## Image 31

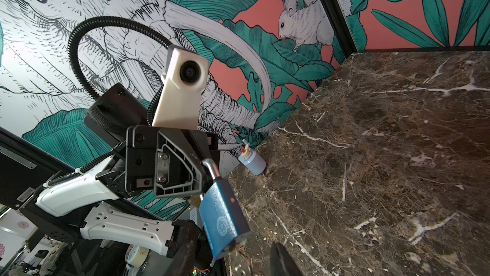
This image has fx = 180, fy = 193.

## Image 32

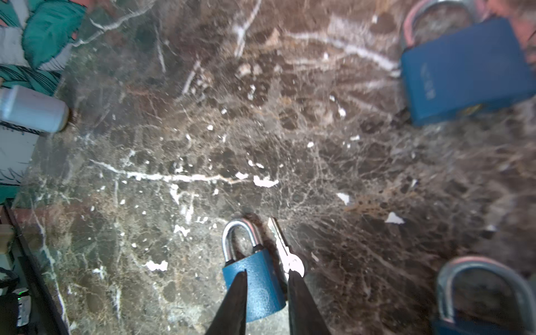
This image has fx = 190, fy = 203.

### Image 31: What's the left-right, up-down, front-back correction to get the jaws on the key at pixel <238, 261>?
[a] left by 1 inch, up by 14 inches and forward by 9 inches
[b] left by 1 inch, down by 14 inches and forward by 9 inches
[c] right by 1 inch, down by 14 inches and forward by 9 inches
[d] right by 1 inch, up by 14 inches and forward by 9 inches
c

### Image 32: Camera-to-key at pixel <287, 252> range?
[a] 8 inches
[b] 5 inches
b

